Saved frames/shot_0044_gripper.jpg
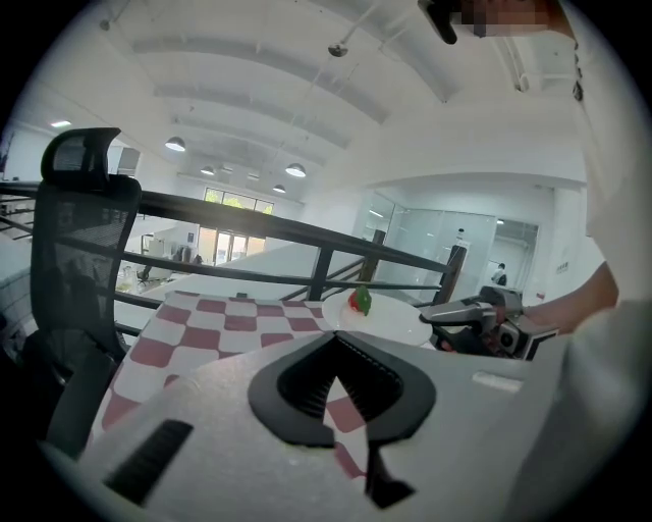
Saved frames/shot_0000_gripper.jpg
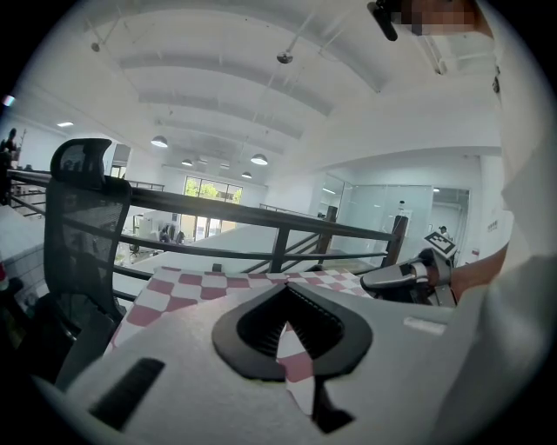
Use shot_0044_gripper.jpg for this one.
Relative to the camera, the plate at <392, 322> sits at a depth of 0.7 ft.
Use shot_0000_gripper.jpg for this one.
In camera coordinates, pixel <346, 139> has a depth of 8.1 ft.
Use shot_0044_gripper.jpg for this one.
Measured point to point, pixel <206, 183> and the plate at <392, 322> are 23.4 ft apart.
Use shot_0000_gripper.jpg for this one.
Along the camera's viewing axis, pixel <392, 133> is 5.1 ft out.
